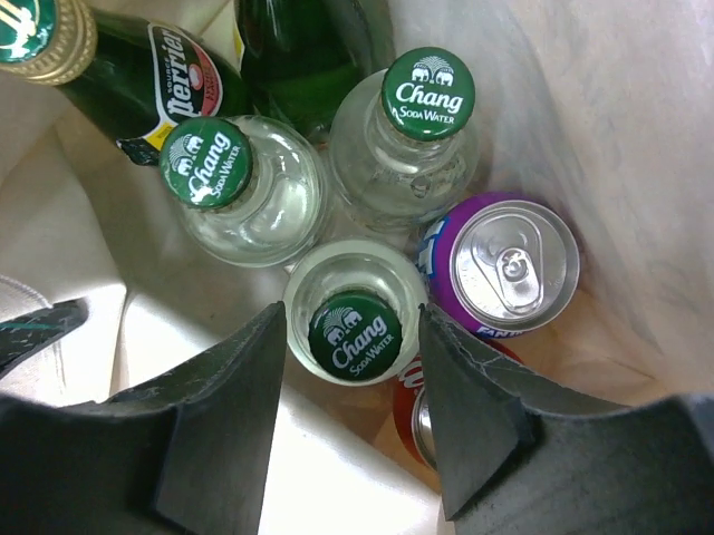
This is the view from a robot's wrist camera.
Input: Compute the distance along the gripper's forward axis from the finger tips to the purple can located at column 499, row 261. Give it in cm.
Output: 3.2 cm from the fingertips.
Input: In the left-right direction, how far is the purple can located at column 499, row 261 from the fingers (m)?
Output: I'd say 0.060 m to the right.
